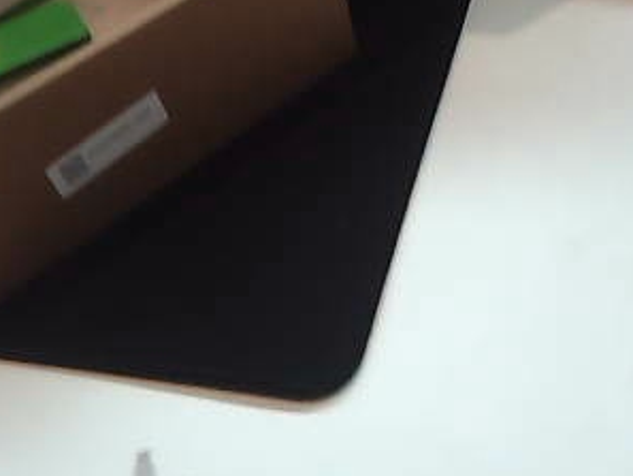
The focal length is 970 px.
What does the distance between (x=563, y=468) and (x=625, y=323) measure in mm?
43

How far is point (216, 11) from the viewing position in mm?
295

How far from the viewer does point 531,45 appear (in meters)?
0.335

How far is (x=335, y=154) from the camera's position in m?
0.314

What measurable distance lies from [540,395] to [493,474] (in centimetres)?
2.4

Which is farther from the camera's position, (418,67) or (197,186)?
(418,67)

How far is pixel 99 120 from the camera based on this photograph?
286 millimetres

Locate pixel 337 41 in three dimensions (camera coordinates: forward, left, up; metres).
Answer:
(0.337, -0.008, 0.069)

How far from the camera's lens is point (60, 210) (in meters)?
0.294

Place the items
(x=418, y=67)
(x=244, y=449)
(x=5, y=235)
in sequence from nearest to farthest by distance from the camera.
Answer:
(x=244, y=449), (x=5, y=235), (x=418, y=67)

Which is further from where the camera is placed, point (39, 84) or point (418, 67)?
point (418, 67)

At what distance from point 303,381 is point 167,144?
0.314 feet

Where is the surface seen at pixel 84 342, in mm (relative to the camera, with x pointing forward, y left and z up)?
(281, 67, -30)

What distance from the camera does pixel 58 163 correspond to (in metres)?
0.284

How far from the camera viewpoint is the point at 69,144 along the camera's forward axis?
28.3 cm

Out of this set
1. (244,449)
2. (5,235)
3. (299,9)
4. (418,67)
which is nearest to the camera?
(244,449)

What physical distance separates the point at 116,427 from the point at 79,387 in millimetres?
20

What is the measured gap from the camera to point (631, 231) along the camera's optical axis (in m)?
0.269

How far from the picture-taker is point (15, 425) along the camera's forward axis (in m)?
0.269

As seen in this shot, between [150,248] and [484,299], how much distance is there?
105mm

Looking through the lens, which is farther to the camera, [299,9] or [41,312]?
[299,9]

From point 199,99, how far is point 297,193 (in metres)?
0.044

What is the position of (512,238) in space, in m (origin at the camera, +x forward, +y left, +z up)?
(0.277, -0.055, 0.000)
